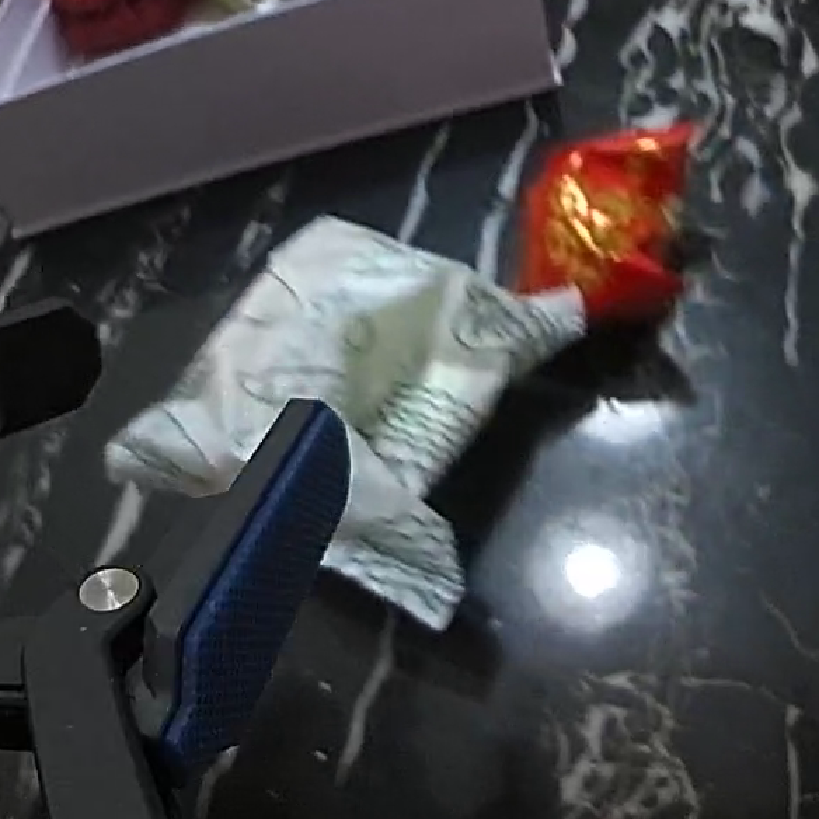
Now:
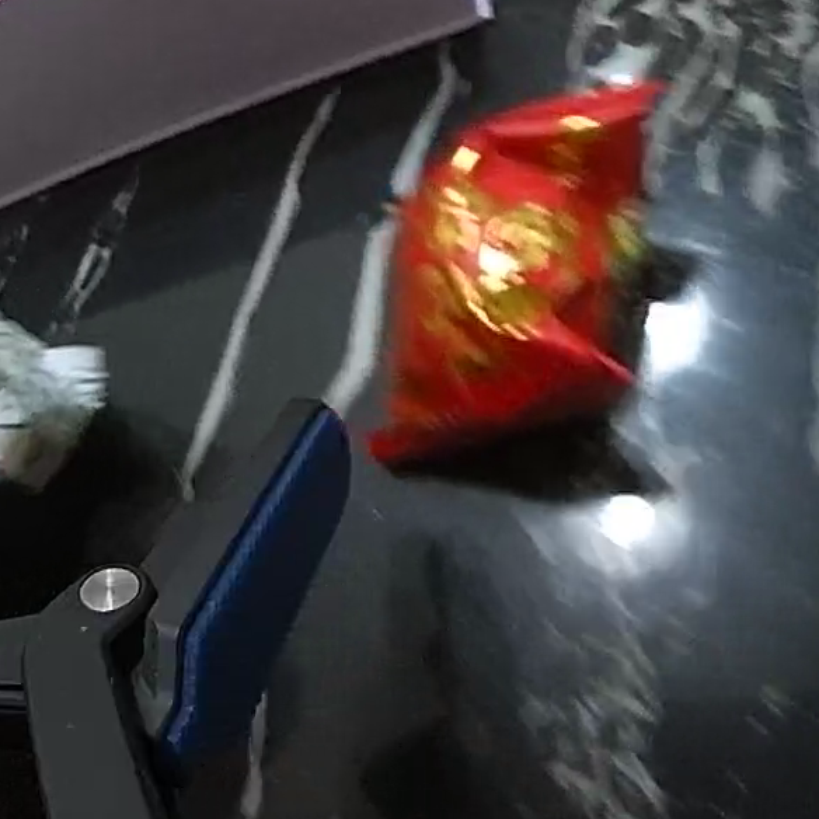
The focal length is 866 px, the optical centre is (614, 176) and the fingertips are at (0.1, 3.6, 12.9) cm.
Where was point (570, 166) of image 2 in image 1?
[638, 171]
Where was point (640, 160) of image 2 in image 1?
[681, 171]
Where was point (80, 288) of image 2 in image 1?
[246, 252]
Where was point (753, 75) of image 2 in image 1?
[745, 129]
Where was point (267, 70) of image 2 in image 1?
[395, 107]
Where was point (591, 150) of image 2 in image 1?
[650, 163]
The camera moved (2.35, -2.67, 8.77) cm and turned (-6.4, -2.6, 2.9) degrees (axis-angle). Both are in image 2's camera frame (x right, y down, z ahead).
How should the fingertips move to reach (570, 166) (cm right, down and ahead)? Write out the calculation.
Same point in image 1: (638, 171)
Lens distortion: small
With the camera's turn undone = (638, 171) rotated by (6.4, 2.6, -2.9) degrees = (675, 71)
Shift in x = 675 - 570 = 105 px
Pixels from centre = 675 - 614 = 61 px
Depth = (focal length · move right - pixels from centre · move ahead) / shift = (866 · 2.35 - 61 · 8.77) / 105 = (2035.1 - 534.97) / 105 = 1500.13 / 105 = 14.3 cm
Right of the camera = (x - centre x) · depth / focal length = (570 - 614) · 14.3 / 866 = -0.7 cm
Down from the camera = (y - centre y) · depth / focal length = (166 - 176) · 14.3 / 866 = -0.2 cm
From the fingertips = (right, down, depth) - fingertips = (-0.7, -0.2, 14.3) - (0.1, 3.6, 12.9) = (-0.8, -3.8, 1.4) cm
Is that point where the fingertips would close? no
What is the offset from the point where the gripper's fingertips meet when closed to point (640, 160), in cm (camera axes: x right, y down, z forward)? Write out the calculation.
Same point in image 1: (681, 171)
Lens distortion: small
With the camera's turn undone = (681, 171) rotated by (6.4, 2.6, -2.9) degrees = (719, 69)
Shift in y = 69 - 160 = -91 px
Pixels from centre = 69 - 176 = -107 px
Depth = (focal length · move down - pixels from centre · move ahead) / shift = (866 · (-2.67) - (-107) · 8.77) / (-91) = (-2312.22 - (-938.39)) / (-91) = -1373.83 / (-91) = 15.1 cm
Right of the camera = (x - centre x) · depth / focal length = (640 - 614) · 15.1 / 866 = 0.5 cm
Down from the camera = (y - centre y) · depth / focal length = (160 - 176) · 15.1 / 866 = -0.3 cm
From the fingertips = (right, down, depth) - fingertips = (0.5, -0.3, 15.1) - (0.1, 3.6, 12.9) = (0.4, -3.9, 2.2) cm
Is that point where the fingertips would close? no
